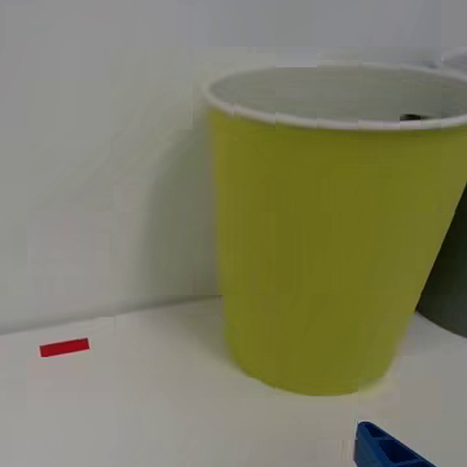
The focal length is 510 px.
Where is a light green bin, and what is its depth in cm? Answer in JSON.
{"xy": [339, 271], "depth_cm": 34.8}
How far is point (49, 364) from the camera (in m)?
0.46
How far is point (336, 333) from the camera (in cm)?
38.1
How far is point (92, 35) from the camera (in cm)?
38.2
